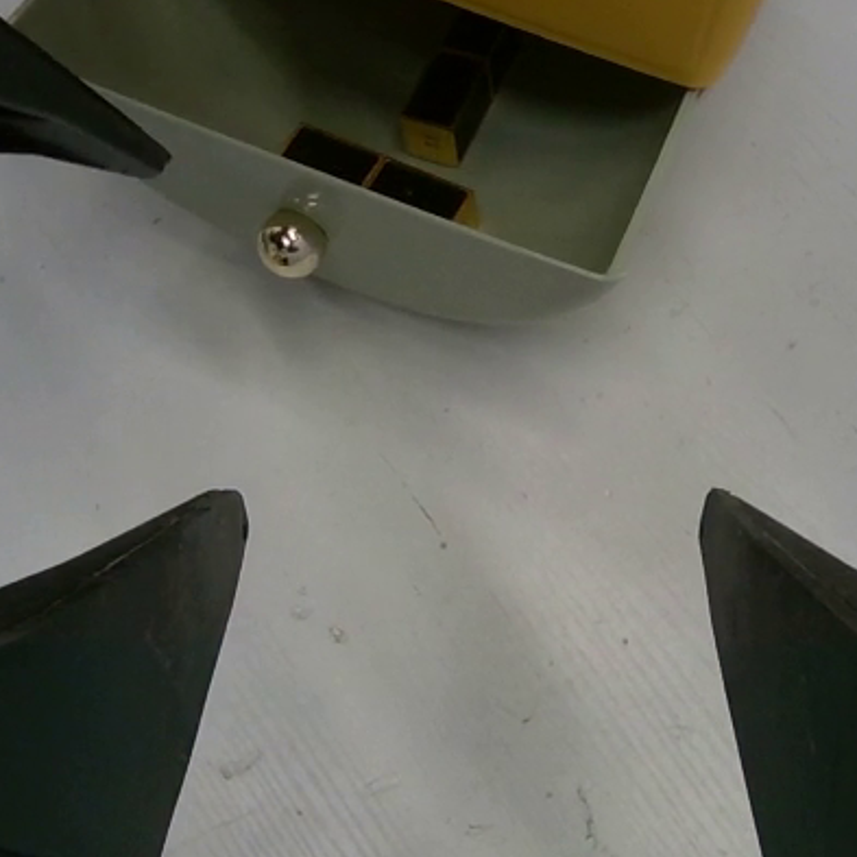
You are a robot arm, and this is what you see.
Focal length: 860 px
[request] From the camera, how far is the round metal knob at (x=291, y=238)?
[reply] 11.0 inches
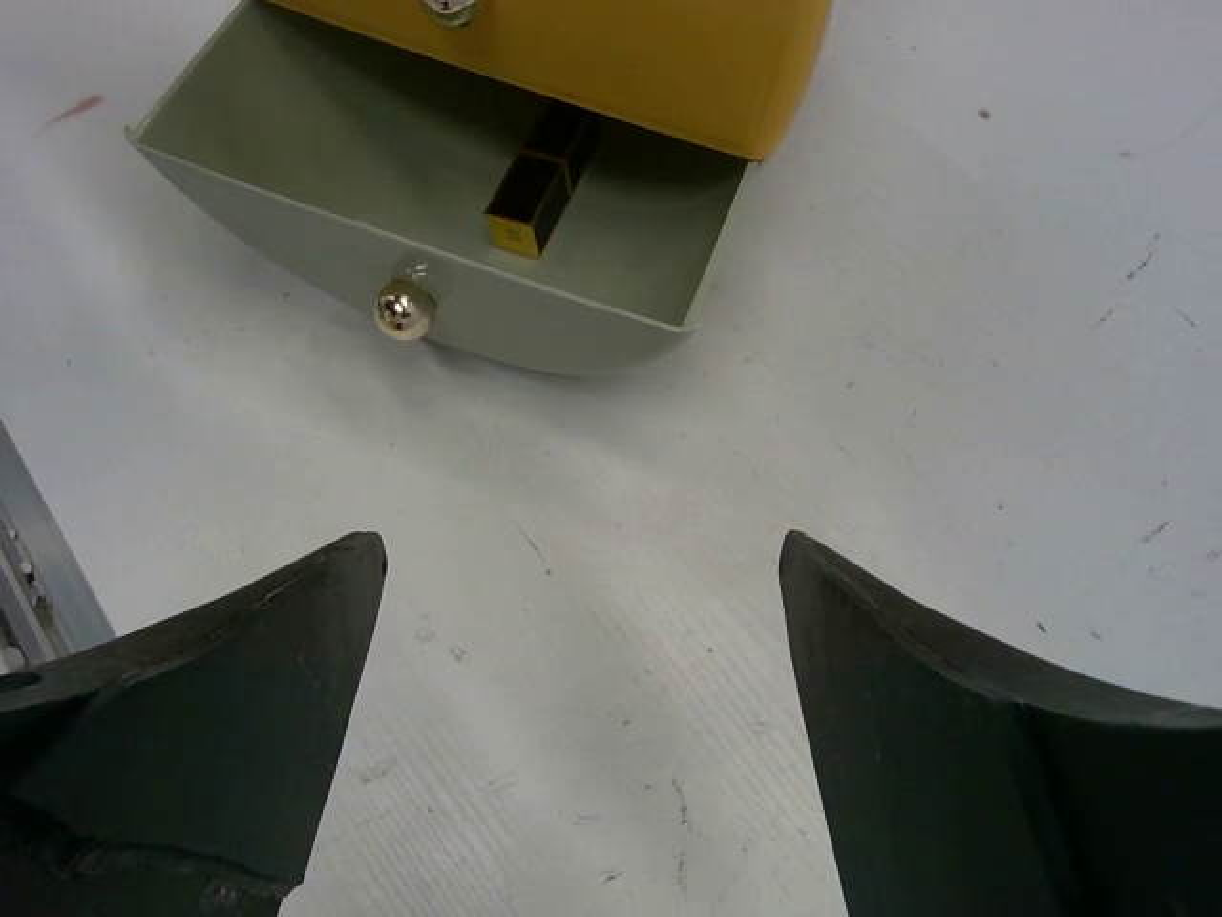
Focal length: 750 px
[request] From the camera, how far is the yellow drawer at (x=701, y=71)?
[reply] 9.3 inches
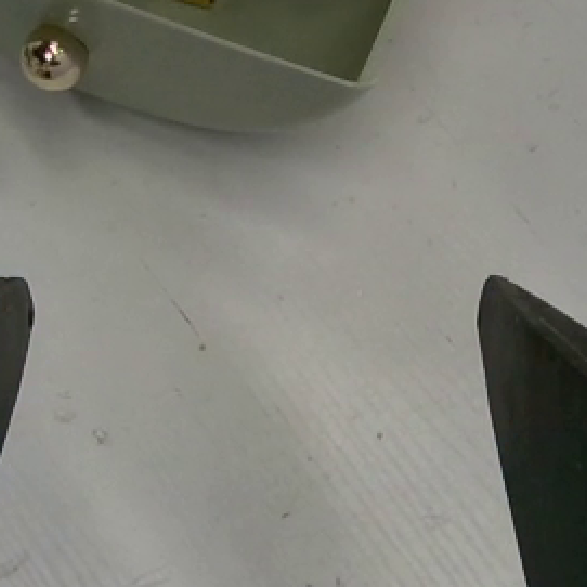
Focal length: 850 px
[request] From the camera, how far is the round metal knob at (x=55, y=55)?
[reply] 11.5 inches
